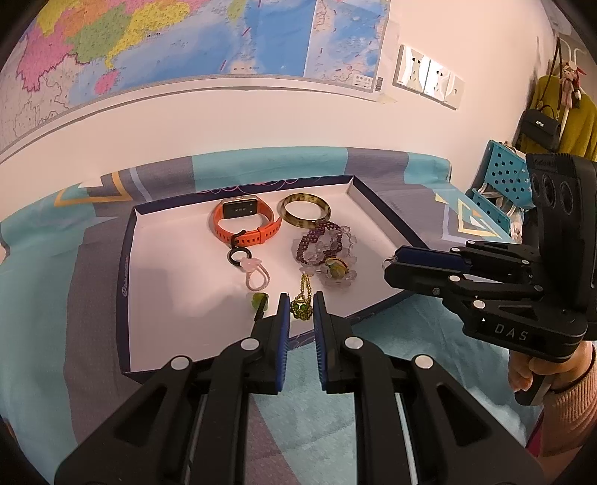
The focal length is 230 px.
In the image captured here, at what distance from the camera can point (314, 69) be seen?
0.266 meters

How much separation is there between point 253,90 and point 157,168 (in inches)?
6.55

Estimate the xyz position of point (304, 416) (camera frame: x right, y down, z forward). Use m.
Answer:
(0.003, 0.120, 0.124)

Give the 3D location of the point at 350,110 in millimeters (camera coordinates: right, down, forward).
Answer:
(85, -220, 334)

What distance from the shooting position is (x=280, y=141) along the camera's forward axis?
32.6 centimetres

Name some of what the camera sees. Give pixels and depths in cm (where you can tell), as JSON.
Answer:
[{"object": "pink sleeve", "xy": [567, 417]}, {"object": "green-and-gold pendant", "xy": [301, 307], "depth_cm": 12.4}, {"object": "tray", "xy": [124, 268], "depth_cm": 15.5}]

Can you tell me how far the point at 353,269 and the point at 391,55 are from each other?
37.0 cm

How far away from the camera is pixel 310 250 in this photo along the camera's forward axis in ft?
0.756

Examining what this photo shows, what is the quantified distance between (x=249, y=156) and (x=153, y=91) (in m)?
0.170

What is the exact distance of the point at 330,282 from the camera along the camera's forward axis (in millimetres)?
209

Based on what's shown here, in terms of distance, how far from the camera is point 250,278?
200mm

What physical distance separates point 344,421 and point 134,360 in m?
0.153

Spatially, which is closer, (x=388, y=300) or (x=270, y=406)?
(x=270, y=406)

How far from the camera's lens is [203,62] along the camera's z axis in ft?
0.664

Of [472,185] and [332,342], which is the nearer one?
[332,342]

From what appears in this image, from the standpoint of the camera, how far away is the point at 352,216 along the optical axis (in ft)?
0.962

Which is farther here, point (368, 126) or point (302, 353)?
point (368, 126)

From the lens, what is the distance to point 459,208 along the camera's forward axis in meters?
0.374
